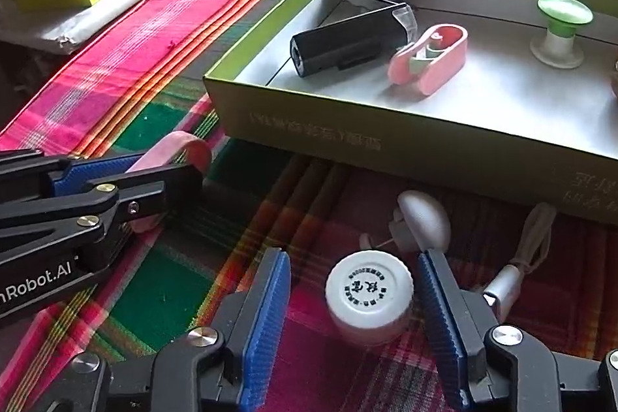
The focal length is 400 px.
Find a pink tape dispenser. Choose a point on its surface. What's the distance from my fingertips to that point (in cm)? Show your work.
Where the fingertips would meet: pixel (352, 269), depth: about 12.9 cm
Pink tape dispenser: pixel (437, 55), depth: about 19.7 cm
Ahead = object depth - fingertip depth = 19.7 - 12.9 = 6.8 cm
Right of the fingertips: about 4.4 cm
Down from the fingertips: about -8.9 cm
Distance = sqrt(ahead^2 + right^2 + down^2) = sqrt(6.8^2 + 4.4^2 + (-8.9)^2) = 12.0 cm
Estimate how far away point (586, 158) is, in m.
0.115
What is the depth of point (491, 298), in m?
0.108
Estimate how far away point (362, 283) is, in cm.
11.7
